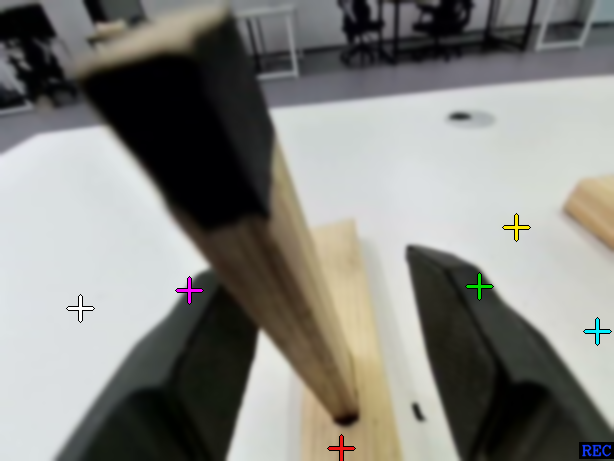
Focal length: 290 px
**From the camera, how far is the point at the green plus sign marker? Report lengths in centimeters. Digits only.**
6.5

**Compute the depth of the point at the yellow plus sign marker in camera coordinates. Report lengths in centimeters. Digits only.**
23.9

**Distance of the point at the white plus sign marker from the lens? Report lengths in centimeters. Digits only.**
23.2

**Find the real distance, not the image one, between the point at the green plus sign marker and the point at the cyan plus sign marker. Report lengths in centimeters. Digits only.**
16.4

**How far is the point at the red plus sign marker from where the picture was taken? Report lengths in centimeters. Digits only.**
10.9

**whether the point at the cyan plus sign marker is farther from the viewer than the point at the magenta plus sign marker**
yes

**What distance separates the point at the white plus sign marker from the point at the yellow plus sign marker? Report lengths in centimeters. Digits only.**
35.9

